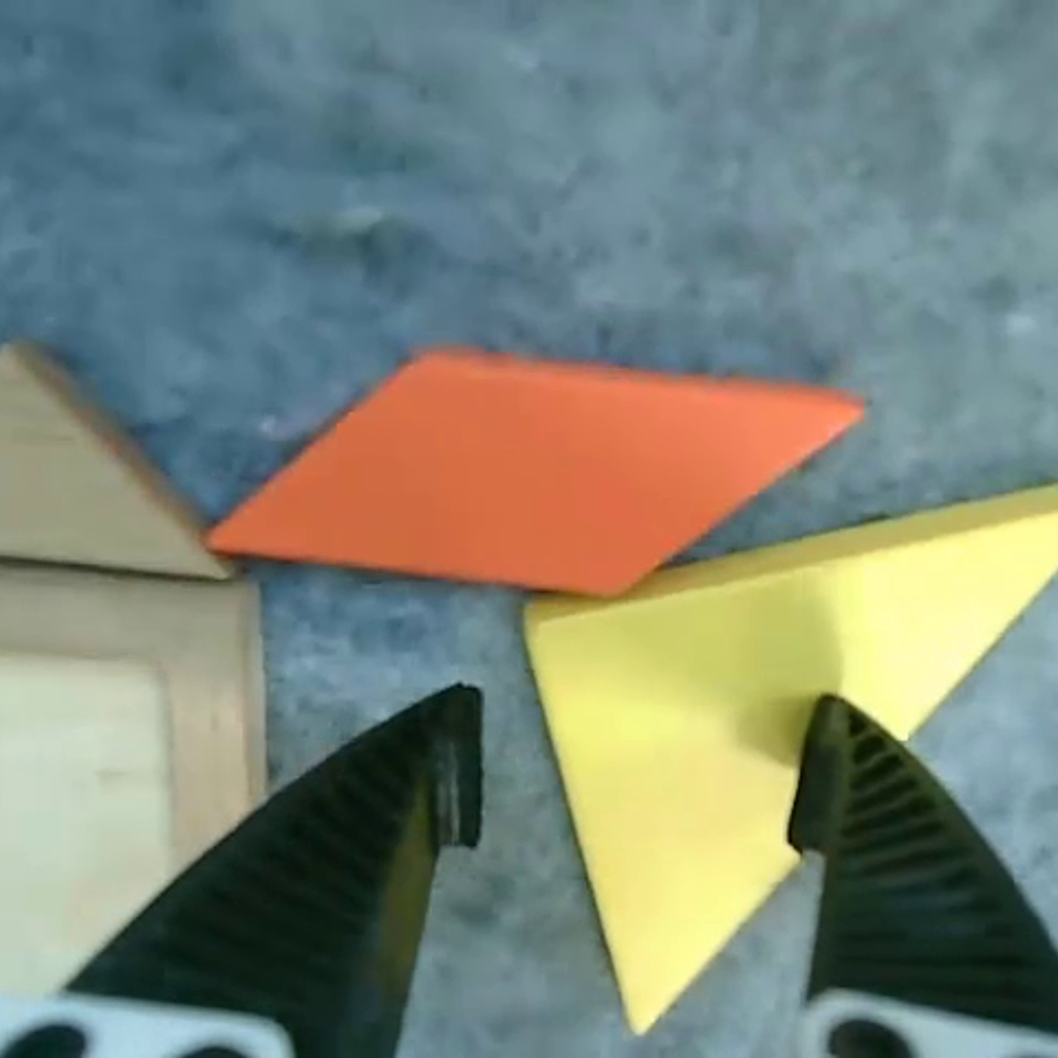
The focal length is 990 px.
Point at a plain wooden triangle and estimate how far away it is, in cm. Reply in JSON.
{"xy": [27, 472], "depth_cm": 10.9}
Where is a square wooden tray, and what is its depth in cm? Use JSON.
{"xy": [221, 664], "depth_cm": 11.8}
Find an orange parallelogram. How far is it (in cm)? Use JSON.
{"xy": [534, 468], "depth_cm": 10.4}
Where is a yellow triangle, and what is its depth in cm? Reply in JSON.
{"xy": [761, 664], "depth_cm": 11.6}
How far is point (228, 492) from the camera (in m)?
0.114
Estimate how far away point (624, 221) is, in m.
0.102
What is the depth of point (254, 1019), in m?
0.074
